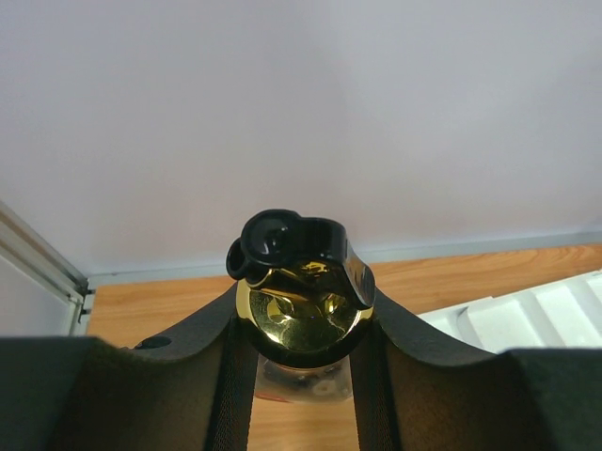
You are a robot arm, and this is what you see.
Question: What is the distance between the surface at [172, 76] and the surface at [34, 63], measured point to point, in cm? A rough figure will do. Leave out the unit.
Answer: 10

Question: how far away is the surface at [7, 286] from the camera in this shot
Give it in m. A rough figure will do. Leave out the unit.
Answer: 0.42

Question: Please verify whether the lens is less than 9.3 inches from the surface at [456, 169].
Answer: no

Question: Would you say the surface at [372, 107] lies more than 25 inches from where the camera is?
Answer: no

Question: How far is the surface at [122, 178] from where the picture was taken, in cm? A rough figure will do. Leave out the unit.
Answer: 37

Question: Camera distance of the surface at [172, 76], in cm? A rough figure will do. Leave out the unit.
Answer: 29

